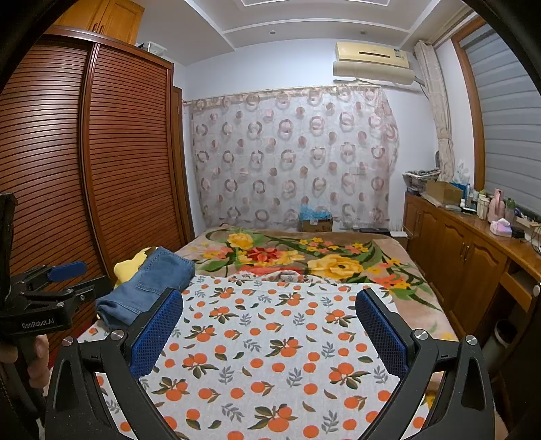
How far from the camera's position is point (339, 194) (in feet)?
6.775

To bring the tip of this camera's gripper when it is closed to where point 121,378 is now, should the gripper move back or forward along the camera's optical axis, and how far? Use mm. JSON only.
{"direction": "back", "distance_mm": 84}

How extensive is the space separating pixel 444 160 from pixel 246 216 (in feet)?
7.119

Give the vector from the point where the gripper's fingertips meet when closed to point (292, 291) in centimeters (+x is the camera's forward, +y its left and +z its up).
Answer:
(36.5, -5.6, -10.6)

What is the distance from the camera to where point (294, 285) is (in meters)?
0.514

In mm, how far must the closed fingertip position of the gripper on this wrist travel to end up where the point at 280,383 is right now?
236

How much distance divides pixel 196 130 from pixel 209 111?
10.43 inches

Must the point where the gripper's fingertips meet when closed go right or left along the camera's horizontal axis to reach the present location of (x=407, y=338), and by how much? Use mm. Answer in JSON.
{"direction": "right", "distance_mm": 58}

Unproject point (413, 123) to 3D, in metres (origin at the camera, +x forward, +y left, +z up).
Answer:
(1.616, -1.508, 1.136)

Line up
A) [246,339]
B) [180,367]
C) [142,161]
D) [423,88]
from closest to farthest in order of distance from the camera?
[180,367] → [246,339] → [142,161] → [423,88]

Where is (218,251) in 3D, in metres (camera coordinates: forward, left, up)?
(1.301, 0.314, -0.126)

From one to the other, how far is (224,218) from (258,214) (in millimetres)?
403

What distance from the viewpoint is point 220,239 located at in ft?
4.828

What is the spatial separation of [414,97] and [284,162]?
1.658 meters

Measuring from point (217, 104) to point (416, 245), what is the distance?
8.232 feet

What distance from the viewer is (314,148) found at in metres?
1.971

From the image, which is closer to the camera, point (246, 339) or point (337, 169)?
point (246, 339)

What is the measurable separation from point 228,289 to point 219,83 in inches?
90.79

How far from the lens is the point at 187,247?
135.0cm

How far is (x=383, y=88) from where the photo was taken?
5.159 ft

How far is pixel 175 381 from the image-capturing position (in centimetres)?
25.6

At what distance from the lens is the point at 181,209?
4.783 feet

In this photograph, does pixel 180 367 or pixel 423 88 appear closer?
pixel 180 367

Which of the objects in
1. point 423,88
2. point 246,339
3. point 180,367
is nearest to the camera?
point 180,367

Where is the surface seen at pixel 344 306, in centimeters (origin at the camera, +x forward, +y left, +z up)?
(42.0, -16.4, -16.3)

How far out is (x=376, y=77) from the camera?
1.469 metres

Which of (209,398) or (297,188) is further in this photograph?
(297,188)
